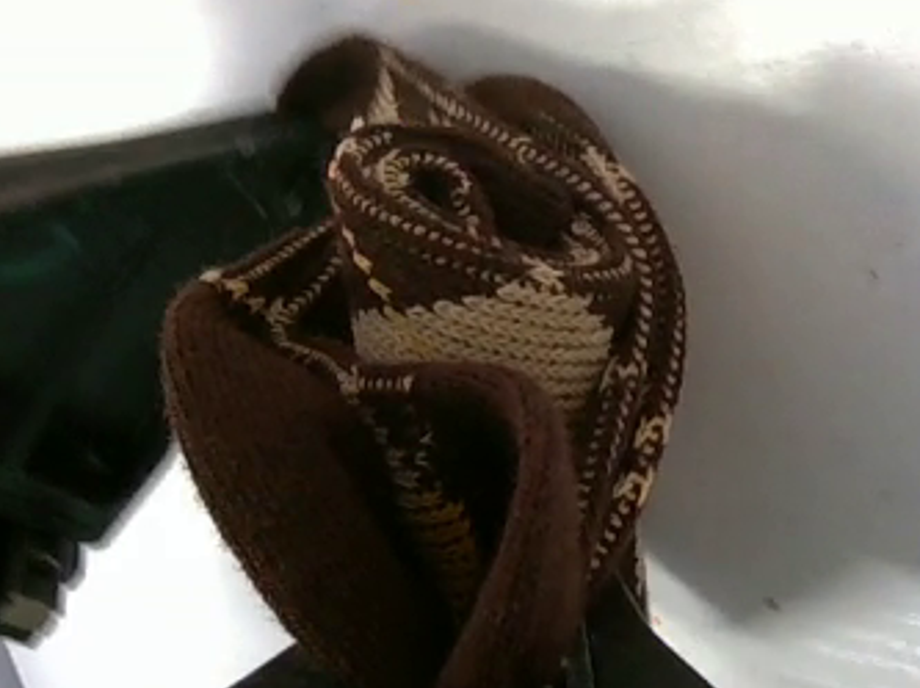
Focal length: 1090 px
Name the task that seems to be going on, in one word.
Grasping
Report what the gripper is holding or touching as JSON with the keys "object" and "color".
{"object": "knitted fabric item", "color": "brown and beige"}
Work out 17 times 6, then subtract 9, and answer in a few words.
It comes to 93.
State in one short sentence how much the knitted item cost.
The photo can't show what the knitted item cost.
